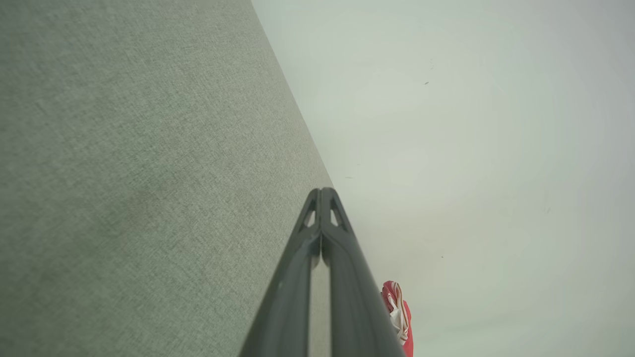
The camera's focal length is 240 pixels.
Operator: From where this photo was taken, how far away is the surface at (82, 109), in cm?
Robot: About 12 centimetres.
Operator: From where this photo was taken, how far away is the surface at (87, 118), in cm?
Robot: About 13 centimetres.
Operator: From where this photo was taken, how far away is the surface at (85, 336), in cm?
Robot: About 11 centimetres.
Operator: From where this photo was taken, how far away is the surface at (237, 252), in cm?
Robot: About 21 centimetres.
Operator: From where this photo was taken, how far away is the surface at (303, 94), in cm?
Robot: About 59 centimetres.
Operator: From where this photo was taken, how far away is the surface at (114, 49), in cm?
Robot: About 15 centimetres.
